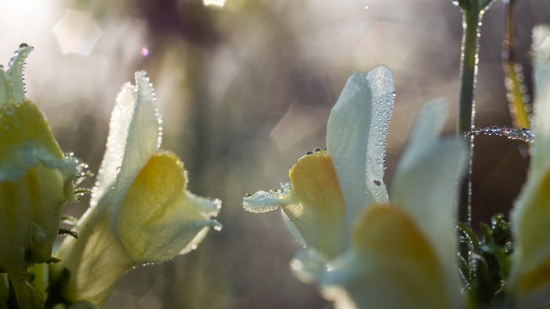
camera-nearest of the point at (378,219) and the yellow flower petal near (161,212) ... the point at (378,219)
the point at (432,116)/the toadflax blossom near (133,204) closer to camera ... the point at (432,116)
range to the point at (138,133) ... 8.0 centimetres
